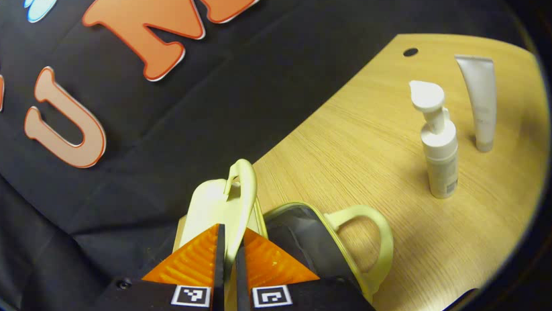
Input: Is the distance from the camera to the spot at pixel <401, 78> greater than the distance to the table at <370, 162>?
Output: Yes.
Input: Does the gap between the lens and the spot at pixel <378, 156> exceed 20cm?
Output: Yes.
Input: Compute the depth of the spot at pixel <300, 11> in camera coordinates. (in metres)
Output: 0.506m.
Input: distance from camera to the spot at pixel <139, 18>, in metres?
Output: 0.349m.
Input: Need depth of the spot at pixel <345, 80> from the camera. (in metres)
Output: 0.701m.
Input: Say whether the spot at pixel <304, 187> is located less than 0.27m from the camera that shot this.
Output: No.
